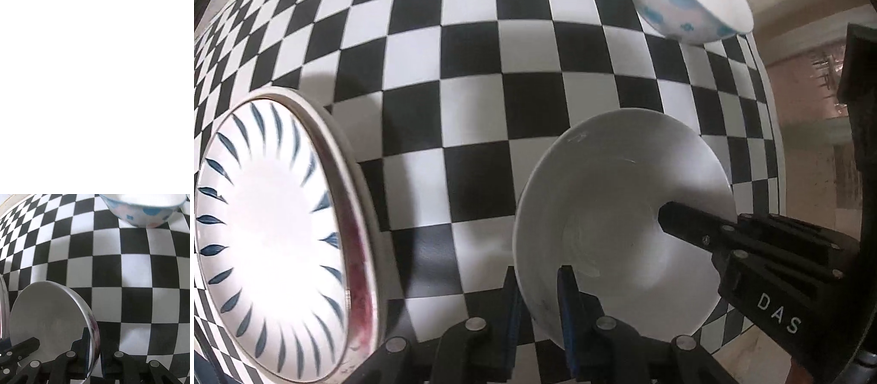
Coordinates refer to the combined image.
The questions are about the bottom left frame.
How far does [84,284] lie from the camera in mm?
193

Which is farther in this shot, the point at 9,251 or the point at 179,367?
the point at 9,251

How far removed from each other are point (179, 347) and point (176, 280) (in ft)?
0.362

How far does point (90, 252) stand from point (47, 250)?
95mm

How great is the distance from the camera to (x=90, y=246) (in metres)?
0.198

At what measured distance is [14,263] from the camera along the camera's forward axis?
0.243m

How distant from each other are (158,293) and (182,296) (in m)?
0.047

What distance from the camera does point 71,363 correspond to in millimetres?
62

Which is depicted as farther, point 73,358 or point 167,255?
point 167,255

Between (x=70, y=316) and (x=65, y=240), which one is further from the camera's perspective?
(x=65, y=240)

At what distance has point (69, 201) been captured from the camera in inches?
8.87

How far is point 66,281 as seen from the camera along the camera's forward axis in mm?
201

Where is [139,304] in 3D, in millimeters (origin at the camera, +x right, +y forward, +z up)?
(67, 167, -23)

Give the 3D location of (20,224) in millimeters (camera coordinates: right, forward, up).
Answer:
(-223, 259, 202)

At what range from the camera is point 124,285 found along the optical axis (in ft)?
0.580

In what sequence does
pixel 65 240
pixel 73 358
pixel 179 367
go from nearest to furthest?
pixel 73 358 < pixel 179 367 < pixel 65 240

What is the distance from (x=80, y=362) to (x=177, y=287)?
0.581ft

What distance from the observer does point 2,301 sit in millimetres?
188

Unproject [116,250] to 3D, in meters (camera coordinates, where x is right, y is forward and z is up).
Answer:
(0.035, 0.186, 0.064)

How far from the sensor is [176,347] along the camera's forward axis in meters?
0.138

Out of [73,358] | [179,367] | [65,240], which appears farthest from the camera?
[65,240]

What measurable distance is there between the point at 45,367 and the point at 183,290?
207mm
